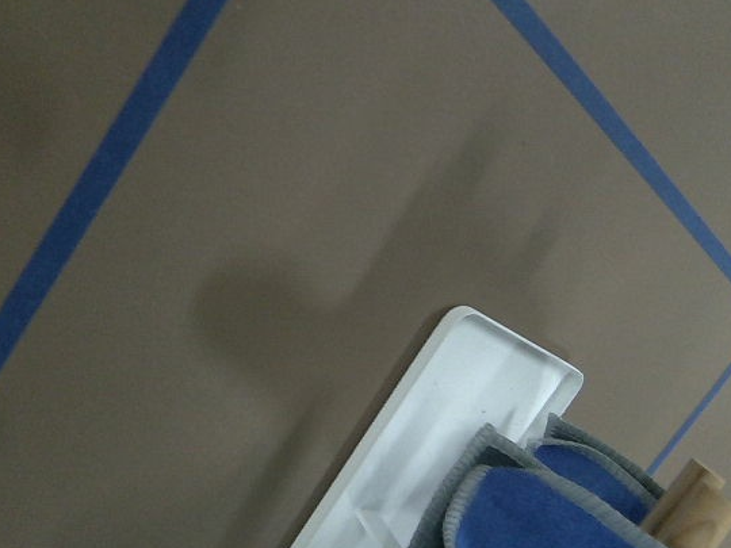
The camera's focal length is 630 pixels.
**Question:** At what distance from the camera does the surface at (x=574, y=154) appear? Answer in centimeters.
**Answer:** It's about 29.1 centimeters away.

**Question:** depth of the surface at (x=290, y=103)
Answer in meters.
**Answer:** Depth: 0.225 meters.

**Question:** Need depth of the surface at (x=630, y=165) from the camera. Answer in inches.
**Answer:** It's roughly 12.2 inches from the lens.

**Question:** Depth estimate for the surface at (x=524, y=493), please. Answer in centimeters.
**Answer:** Maybe 21.1 centimeters.

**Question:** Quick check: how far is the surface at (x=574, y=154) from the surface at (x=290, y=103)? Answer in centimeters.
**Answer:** It comes to 14.0 centimeters.

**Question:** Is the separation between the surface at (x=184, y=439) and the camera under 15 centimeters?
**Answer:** No

